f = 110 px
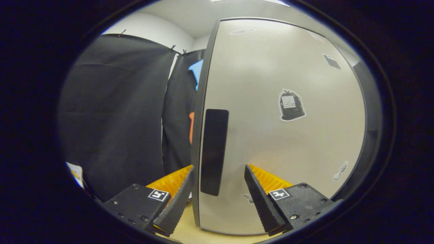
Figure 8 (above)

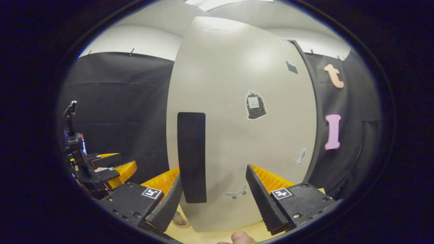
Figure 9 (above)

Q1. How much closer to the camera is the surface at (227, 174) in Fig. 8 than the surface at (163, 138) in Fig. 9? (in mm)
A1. 648mm.

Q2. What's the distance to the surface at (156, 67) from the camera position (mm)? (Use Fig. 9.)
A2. 924mm.

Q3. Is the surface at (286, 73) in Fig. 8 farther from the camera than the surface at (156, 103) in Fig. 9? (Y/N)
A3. N.

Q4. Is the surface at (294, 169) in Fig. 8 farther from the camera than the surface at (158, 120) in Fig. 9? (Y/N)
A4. N.

